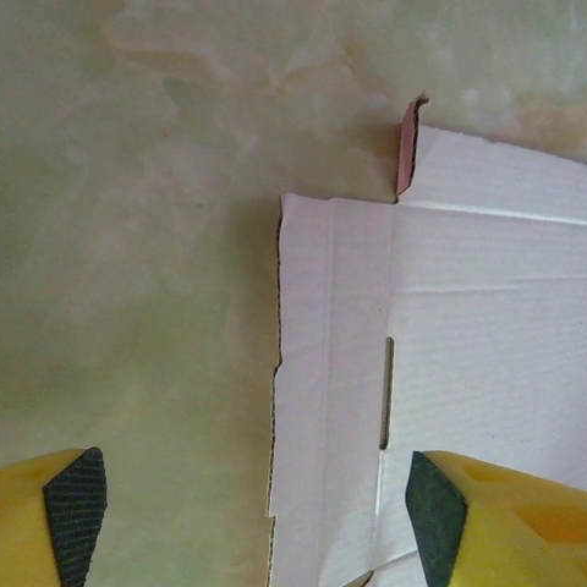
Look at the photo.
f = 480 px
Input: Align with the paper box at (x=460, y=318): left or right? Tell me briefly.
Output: Going by the photo, right.
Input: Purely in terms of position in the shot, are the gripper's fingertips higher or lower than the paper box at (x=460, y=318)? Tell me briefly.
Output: The gripper's fingertips are lower in the shot.
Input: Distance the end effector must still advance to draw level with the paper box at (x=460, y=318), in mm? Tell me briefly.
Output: Estimated 90 millimetres.
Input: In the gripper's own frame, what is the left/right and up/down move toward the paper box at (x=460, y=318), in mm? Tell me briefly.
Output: Shift 79 millimetres to the right and 27 millimetres down.
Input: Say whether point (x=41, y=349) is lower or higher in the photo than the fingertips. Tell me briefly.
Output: In the photo, point (x=41, y=349) appears higher than the fingertips.
